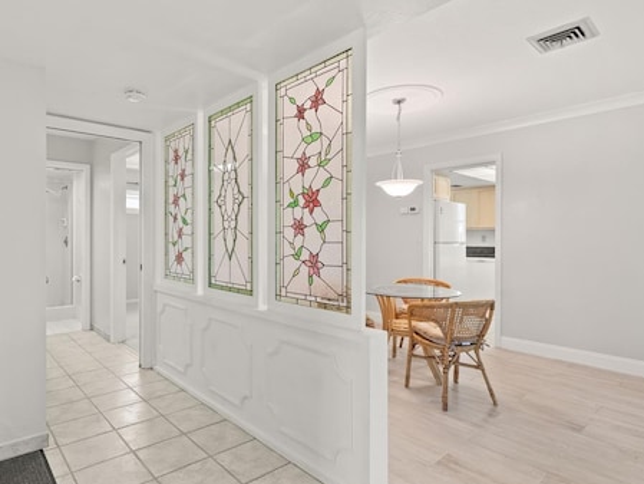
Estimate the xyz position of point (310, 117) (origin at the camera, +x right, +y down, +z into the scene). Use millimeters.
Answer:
(-77, -715, 2315)

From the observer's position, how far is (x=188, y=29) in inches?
79.9

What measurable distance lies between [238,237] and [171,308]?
3.97 ft

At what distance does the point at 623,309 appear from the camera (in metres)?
4.17

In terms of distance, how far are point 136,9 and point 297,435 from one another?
2.38 meters

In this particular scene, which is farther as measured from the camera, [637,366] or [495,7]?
[637,366]

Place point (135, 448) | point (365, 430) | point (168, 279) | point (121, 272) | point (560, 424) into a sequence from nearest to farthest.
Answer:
point (365, 430), point (135, 448), point (560, 424), point (168, 279), point (121, 272)

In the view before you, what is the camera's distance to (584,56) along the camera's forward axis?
3.15m

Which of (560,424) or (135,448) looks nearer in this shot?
(135,448)

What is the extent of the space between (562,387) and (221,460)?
3.00 metres

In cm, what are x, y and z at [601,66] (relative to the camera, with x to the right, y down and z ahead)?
(211, -134, 336)

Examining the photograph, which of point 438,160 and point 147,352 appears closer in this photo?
point 147,352

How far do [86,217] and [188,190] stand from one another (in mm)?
2614

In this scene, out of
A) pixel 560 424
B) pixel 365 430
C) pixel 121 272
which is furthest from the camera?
pixel 121 272

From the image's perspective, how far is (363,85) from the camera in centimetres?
205

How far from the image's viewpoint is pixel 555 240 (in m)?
4.53

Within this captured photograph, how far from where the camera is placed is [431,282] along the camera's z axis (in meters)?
4.75

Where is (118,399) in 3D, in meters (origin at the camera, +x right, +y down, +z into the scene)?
(-1.64, 1.26, 3.09)

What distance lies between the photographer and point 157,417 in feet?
9.33

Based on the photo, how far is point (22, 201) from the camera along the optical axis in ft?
7.43

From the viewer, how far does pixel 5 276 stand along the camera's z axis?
2217mm

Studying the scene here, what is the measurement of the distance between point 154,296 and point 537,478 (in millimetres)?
3280

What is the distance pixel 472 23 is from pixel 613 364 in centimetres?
350
